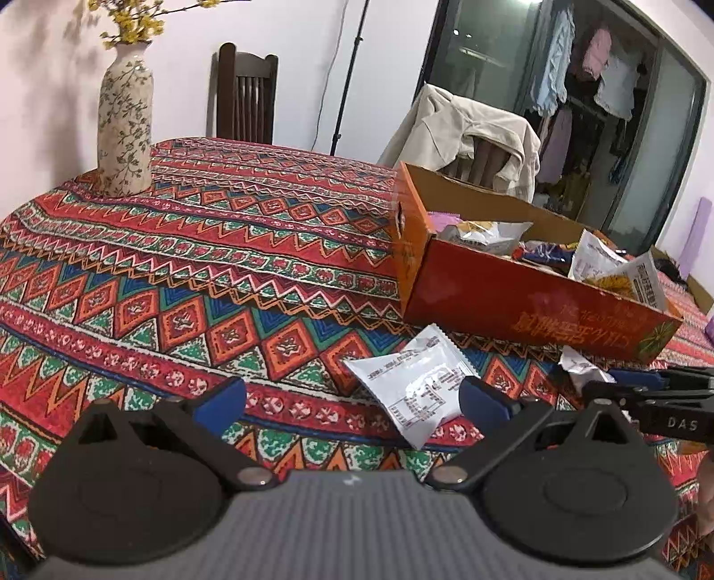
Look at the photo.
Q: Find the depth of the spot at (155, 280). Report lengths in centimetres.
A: Approximately 22.0 centimetres.
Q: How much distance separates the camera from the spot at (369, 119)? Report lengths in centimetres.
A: Estimated at 165.3 centimetres.
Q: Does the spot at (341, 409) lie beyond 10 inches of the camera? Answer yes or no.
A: No.
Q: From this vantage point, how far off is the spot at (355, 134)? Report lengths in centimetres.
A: About 169.0 centimetres from the camera.
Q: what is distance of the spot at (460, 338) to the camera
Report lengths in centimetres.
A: 24.0 centimetres from the camera.
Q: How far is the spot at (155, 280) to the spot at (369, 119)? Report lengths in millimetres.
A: Roughly 1744 millimetres.
